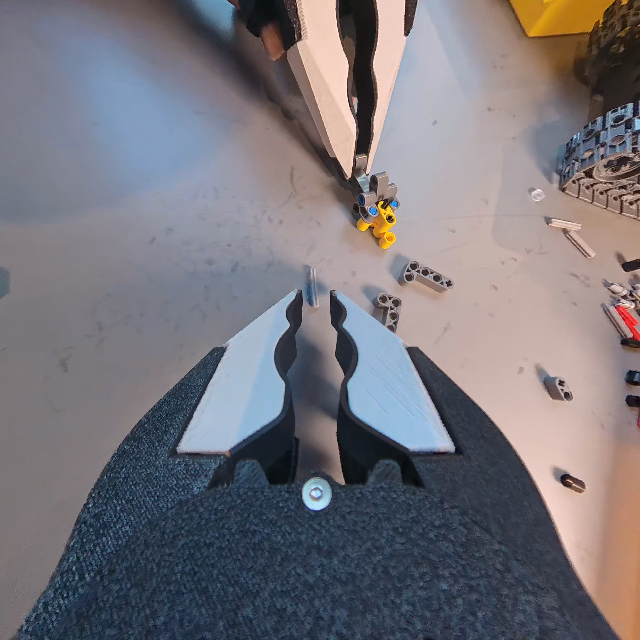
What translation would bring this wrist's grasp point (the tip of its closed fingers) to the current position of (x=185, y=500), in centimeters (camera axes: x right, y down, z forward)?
(-2.7, 5.1, -9.9)

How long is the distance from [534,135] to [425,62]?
0.332 ft

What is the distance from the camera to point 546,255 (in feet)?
0.617

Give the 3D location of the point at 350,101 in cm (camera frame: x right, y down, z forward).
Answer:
(1.5, -11.1, 13.6)

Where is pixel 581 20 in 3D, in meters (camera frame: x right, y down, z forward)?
(0.217, -0.249, 0.223)

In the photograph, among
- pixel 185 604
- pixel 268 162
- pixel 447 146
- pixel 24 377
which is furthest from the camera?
pixel 447 146

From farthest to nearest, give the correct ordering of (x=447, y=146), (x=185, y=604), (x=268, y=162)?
(x=447, y=146), (x=268, y=162), (x=185, y=604)

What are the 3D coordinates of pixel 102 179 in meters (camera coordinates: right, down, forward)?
(-0.124, -0.080, 0.153)

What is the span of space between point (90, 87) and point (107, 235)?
0.098 m

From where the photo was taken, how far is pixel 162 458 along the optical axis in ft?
0.201

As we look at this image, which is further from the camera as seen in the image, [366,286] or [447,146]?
[447,146]

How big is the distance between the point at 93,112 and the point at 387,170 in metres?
0.184

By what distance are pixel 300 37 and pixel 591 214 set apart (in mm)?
232

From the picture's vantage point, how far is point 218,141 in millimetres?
169

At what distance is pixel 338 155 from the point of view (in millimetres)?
152

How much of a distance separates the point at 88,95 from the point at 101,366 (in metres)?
0.163

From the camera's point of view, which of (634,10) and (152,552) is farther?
(634,10)

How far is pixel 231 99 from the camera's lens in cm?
17.6

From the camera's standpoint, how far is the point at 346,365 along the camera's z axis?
0.348 ft

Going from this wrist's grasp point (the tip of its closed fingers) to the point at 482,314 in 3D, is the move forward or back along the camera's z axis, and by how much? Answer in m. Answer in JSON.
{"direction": "forward", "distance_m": 0.020}

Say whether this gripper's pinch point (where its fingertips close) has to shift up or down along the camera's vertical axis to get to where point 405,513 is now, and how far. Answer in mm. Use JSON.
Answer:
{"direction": "down", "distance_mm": 50}

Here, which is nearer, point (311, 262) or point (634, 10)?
point (311, 262)

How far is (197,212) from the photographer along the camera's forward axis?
0.158 meters

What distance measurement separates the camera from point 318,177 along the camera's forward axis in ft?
0.571

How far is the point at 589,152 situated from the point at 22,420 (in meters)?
0.363

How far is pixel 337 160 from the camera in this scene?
0.507 feet

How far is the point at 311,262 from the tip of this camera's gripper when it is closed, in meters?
0.023
